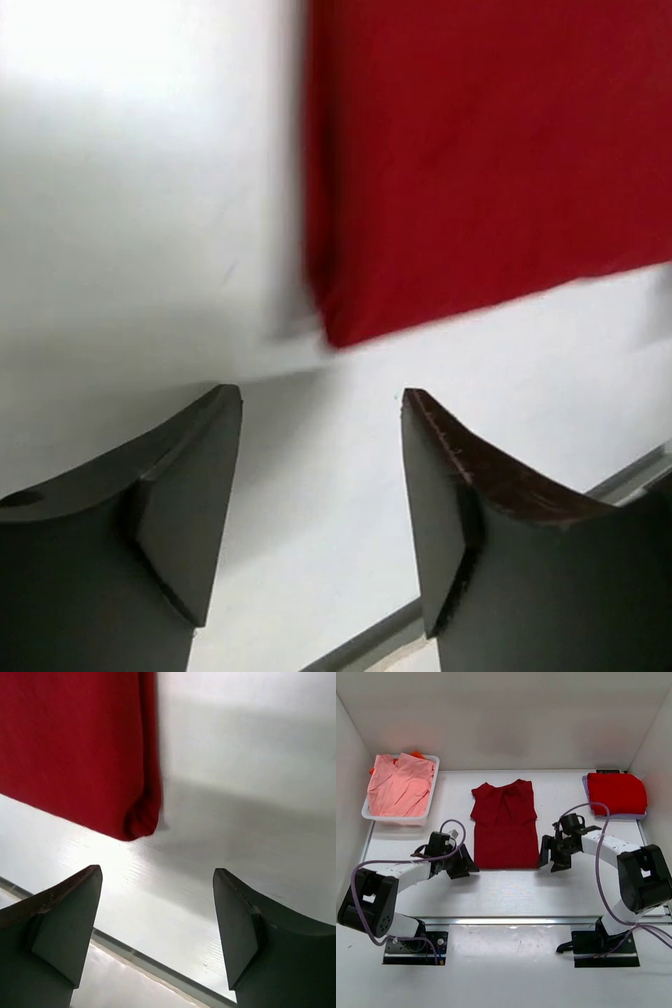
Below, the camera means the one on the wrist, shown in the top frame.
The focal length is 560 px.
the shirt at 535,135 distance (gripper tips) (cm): 10.6
